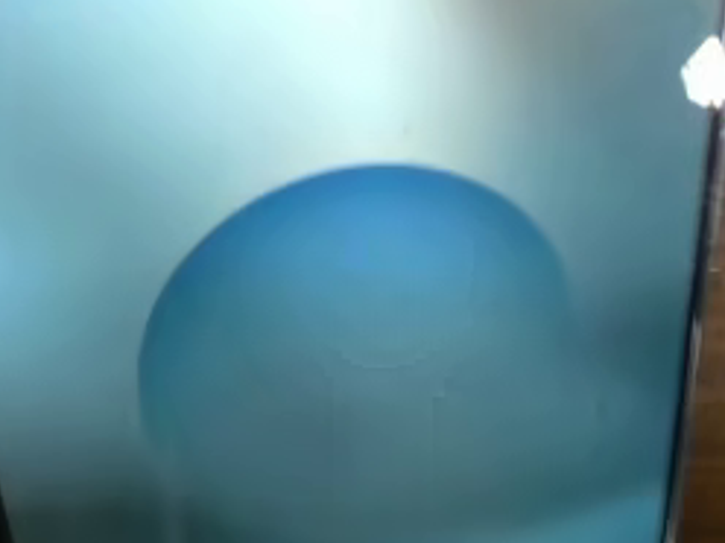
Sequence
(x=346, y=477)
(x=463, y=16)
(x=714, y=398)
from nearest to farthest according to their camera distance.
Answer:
(x=463, y=16)
(x=346, y=477)
(x=714, y=398)

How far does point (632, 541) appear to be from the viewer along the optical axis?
0.320 ft

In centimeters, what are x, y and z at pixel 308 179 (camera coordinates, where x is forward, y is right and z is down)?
(7.4, -0.4, -0.7)

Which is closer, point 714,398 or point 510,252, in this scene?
point 510,252

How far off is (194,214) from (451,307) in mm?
23

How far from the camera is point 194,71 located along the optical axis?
70 mm

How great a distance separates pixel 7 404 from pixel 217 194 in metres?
0.025

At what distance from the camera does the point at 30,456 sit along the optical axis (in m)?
0.085

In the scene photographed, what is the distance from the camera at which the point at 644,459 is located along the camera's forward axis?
92 millimetres

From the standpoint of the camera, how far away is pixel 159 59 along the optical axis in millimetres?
69

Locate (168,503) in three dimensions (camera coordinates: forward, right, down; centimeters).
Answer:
(8.9, -1.7, 2.0)

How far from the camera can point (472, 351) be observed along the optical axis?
0.084m

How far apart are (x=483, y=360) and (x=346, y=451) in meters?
0.015

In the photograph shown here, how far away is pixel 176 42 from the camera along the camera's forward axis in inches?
2.71

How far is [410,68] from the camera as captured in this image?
0.071 meters

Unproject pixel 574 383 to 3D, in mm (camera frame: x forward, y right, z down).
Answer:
(86, 20, 10)

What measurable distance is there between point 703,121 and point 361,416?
0.128 ft

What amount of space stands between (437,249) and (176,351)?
23 mm

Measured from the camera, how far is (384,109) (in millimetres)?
72

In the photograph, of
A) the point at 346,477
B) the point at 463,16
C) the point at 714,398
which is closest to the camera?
the point at 463,16

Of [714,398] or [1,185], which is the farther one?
[714,398]

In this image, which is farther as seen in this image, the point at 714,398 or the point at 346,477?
the point at 714,398

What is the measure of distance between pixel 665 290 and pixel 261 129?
0.124 feet
